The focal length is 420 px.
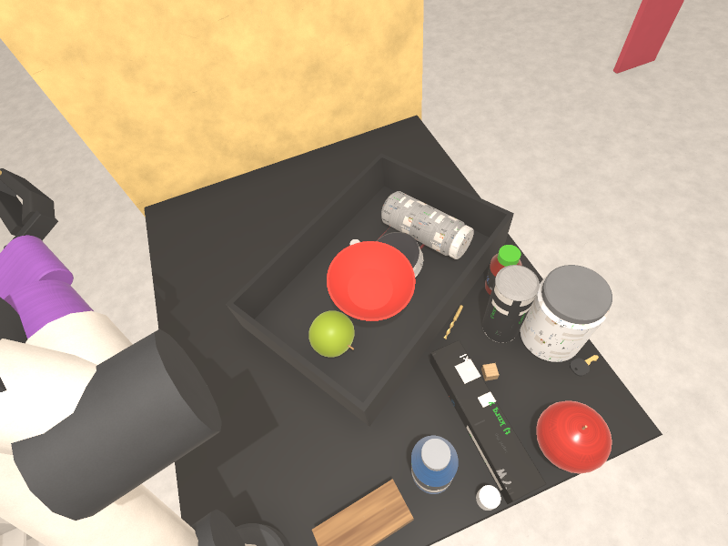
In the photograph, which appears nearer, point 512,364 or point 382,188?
point 512,364

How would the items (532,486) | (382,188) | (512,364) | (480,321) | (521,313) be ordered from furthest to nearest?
(382,188), (480,321), (512,364), (521,313), (532,486)

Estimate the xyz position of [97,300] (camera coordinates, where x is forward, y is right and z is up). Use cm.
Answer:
(177.3, -111.4, -11.6)

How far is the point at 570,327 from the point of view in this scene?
1.675 ft

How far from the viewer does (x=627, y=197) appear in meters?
1.795

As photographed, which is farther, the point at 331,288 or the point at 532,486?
the point at 331,288

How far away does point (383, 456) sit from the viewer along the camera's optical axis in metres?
0.557

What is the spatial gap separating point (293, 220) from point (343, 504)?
484 millimetres

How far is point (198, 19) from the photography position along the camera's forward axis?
2.093ft

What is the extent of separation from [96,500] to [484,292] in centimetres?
56.6

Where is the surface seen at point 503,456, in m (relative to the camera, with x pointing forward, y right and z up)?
(0.508, 0.168, -0.220)

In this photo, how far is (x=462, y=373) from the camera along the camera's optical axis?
0.568m

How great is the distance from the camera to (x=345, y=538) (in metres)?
0.476

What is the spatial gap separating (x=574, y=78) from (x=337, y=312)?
7.535 feet

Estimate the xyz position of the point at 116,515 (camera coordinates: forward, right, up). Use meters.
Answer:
(0.280, -0.164, -0.161)

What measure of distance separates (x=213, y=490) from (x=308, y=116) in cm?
66.3

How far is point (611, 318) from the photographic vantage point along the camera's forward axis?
1.508 m

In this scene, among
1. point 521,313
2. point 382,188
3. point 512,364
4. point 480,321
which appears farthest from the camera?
point 382,188

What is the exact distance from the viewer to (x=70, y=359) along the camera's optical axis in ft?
0.792

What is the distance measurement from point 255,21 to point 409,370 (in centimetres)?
59.0

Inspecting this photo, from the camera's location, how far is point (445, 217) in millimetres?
684

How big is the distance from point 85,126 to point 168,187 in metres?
0.176
